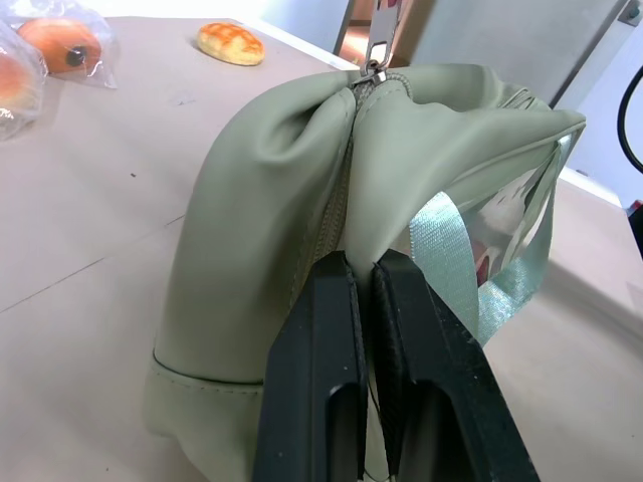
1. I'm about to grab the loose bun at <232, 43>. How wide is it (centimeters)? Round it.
10 centimeters
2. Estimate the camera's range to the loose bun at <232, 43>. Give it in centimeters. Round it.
56 centimeters
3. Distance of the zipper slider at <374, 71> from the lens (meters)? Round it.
0.12 meters
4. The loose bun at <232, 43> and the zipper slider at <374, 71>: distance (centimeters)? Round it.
52 centimeters
